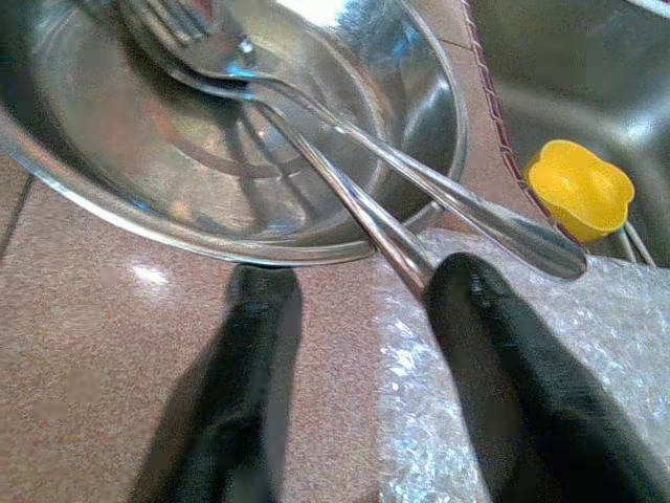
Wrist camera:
Query: In this image, which is closer: the point at (399, 420) or the point at (198, 136)?
Result: The point at (399, 420).
Query: Estimate depth: the point at (619, 277).
Result: Around 17.5 cm.
Query: In this picture, how far from the camera is the point at (274, 67)?
Result: Around 17.3 cm.
